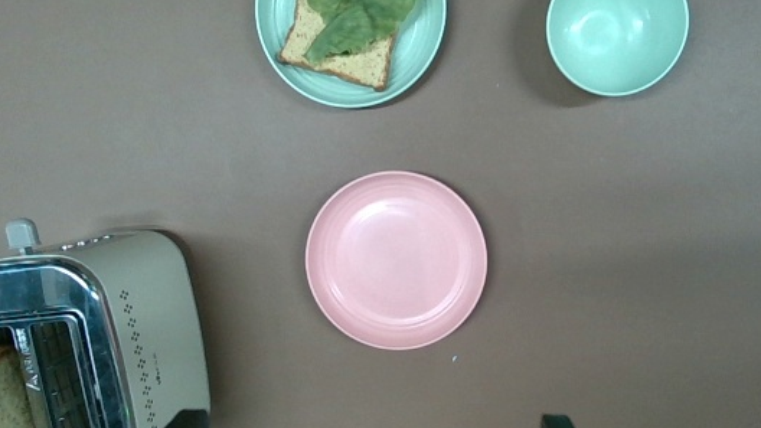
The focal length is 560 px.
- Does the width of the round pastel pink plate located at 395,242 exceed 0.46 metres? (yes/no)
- no
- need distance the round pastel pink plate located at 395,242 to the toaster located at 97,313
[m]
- approx. 0.300 metres
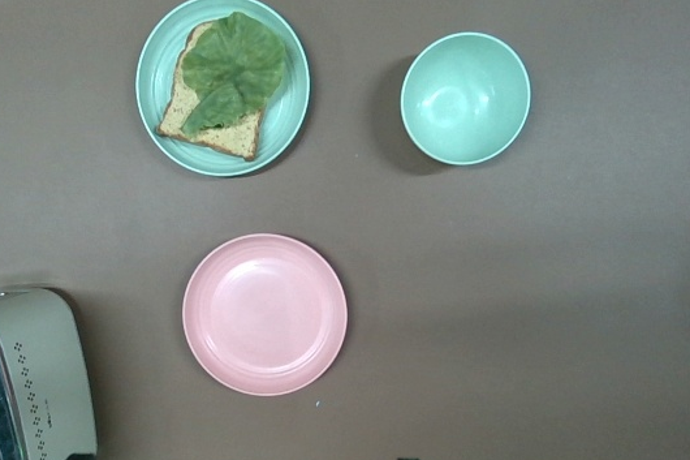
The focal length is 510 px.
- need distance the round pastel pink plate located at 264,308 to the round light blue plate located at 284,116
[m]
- approx. 0.228 metres
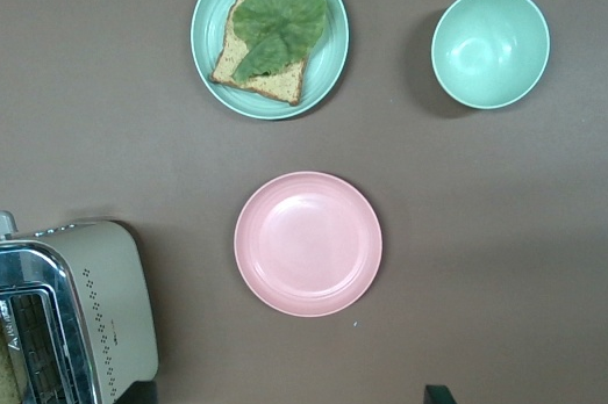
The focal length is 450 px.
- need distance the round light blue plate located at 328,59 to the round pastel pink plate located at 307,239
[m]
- approx. 0.237 metres
